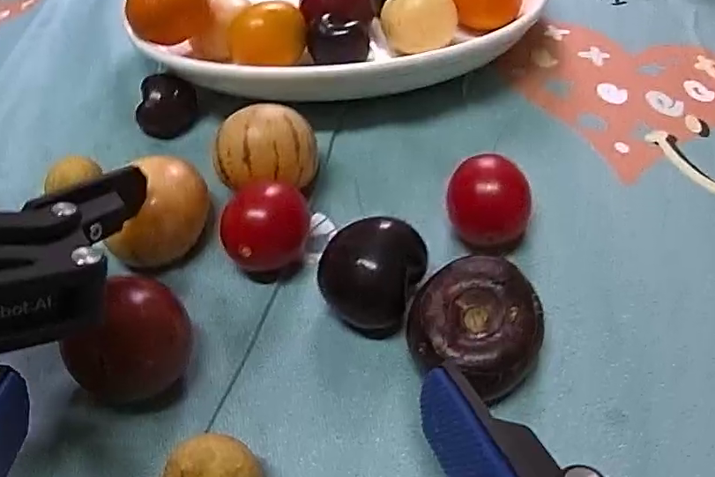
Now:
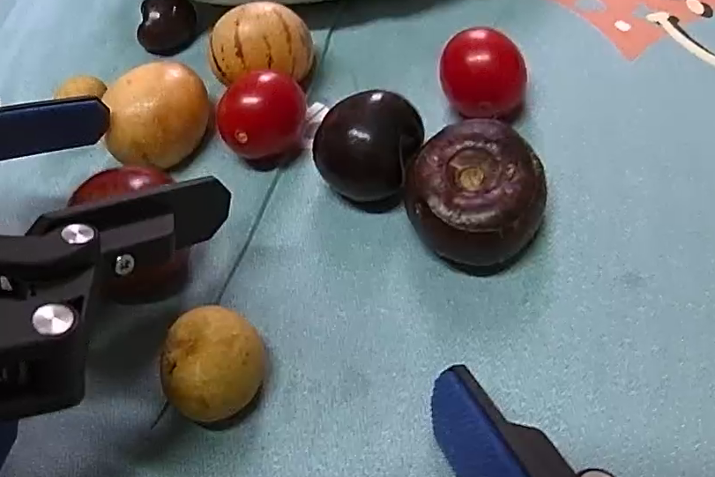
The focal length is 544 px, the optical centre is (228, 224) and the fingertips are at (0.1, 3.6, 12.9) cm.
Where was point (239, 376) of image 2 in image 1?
out of view
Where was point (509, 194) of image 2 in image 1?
[510, 337]
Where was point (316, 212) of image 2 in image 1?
[316, 334]
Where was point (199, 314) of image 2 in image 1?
[204, 445]
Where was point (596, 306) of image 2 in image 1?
[580, 442]
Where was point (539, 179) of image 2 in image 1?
[538, 320]
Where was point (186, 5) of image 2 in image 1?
[188, 89]
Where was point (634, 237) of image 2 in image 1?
[620, 374]
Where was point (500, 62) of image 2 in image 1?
[507, 192]
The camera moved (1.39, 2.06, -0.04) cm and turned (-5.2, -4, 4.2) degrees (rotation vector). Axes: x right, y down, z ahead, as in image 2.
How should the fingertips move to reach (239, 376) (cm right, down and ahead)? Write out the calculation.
In image 1: out of view, so can't triangulate
Depth by eye ≈ 12.4 cm
Right of the camera = (x - centre x) × depth / focal length = (239 - 228) × 12.4 / 544 = 0.3 cm
Down from the camera = (y - centre y) × depth / focal length = (376 - 224) × 12.4 / 544 = 3.5 cm
Offset = (right, down, depth) - fingertips = (0.3, 3.5, 12.4) - (0.1, 3.6, 12.9) = (0.2, -0.1, -0.5) cm
Between the fingers? yes
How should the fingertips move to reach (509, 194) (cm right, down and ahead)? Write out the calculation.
In image 1: (510, 337)
Lens distortion: too large to triangulate
Depth by eye ≈ 12.7 cm
Right of the camera ≈ 7.3 cm
Down from the camera ≈ -0.8 cm
Offset = (right, down, depth) - fingertips = (7.3, -0.8, 12.7) - (0.1, 3.6, 12.9) = (7.2, -4.4, -0.2) cm
Between the fingers? no
